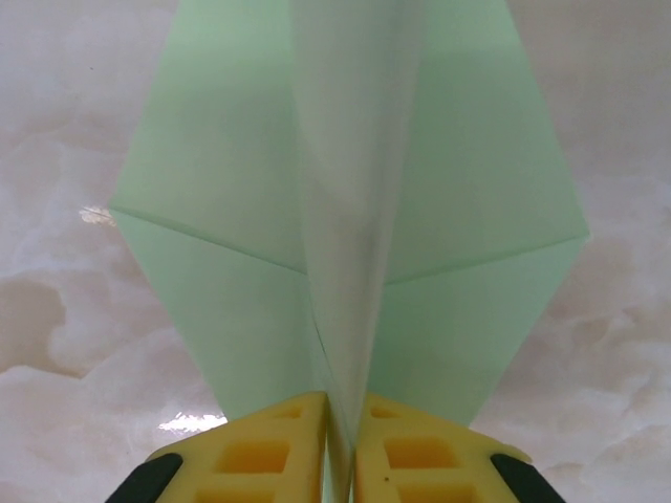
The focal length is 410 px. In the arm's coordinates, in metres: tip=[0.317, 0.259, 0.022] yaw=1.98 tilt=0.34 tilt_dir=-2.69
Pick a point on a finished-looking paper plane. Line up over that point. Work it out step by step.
Finished-looking paper plane: at (346, 210)
Going straight down, the gripper lands at: (338, 386)
Error right in the picture: about 0.002 m
Error up in the picture: about 0.045 m
Picture right, in the arm's axes = (cos(yaw), sin(yaw)) = (cos(1.98), sin(1.98)) = (-0.398, 0.917)
Picture up, in the arm's axes = (-sin(yaw), cos(yaw)) = (-0.917, -0.398)
Move = error right * picture right + error up * picture up = 0.002 * (-0.398, 0.917) + 0.045 * (-0.917, -0.398) = (-0.042, -0.016) m
Target = tip + move = (0.317, 0.259) + (-0.042, -0.016) = (0.275, 0.243) m
Distance to move = sqrt((-0.042)^2 + (-0.016)^2) = 0.045 m
Already lined up (within 0.02 m)? 0.045 >= 0.02, so no
